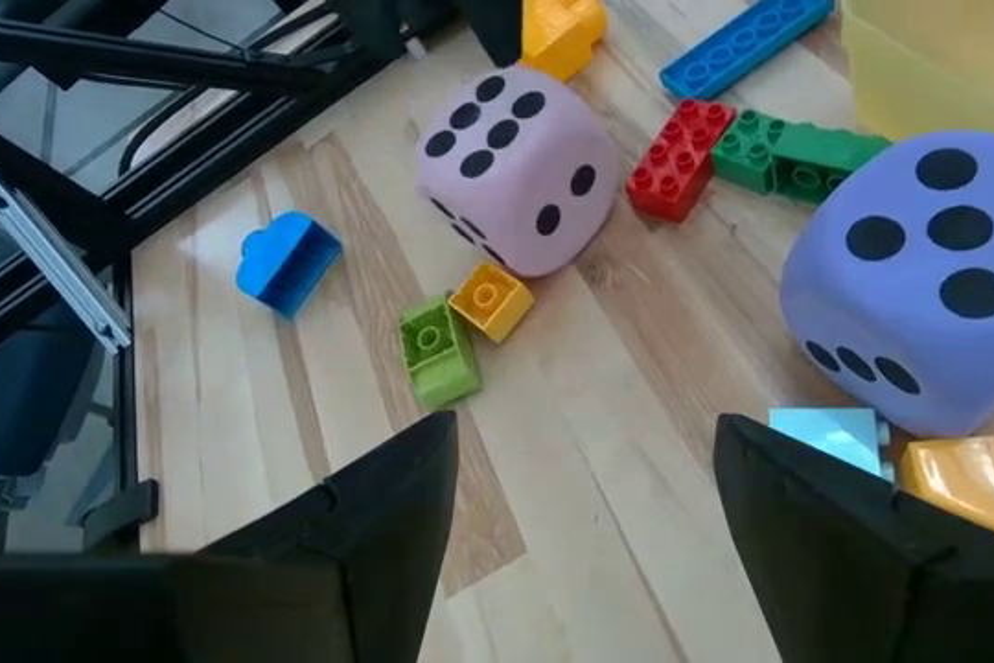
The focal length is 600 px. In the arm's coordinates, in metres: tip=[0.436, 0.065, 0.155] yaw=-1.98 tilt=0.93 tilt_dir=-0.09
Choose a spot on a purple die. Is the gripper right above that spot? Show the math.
Purple die: at (947, 277)
Where the gripper would land: (720, 562)
Gap right in the picture ≈ 0.088 m
Gap up in the picture ≈ 0.066 m
Picture right, in the arm's axes = (cos(yaw), sin(yaw)) = (cos(-1.98), sin(-1.98)) = (-0.398, -0.917)
Picture up, in the arm's axes = (-sin(yaw), cos(yaw)) = (0.917, -0.398)
Move = gap right · picture right + gap up · picture up = 0.088 · (-0.398, -0.917) + 0.066 · (0.917, -0.398) = (0.025, -0.107) m
Goal = tip + move = (0.436, 0.065) + (0.025, -0.107) = (0.461, -0.042) m
Distance to move = √(0.025² + (-0.107)²) = 0.110 m
Lined up (within 0.02 m)? 0.110 ≥ 0.02, so no
